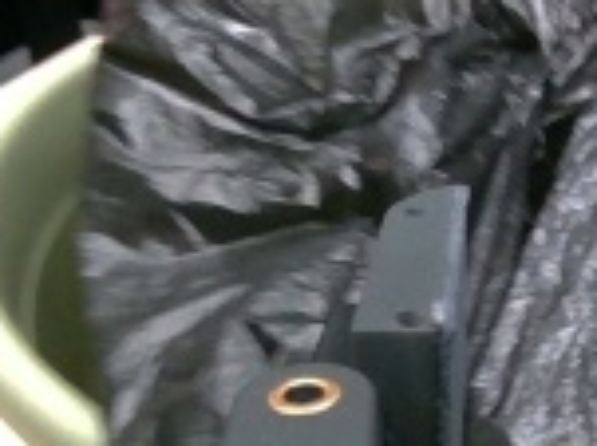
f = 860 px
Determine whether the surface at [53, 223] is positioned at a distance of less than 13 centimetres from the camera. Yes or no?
no
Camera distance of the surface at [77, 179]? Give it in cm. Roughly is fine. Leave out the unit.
24
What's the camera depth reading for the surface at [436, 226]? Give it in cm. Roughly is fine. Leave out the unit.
11
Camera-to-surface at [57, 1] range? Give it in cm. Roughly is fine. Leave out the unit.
169
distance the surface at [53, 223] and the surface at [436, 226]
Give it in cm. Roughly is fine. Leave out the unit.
14
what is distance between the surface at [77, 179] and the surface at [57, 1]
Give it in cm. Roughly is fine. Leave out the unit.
155
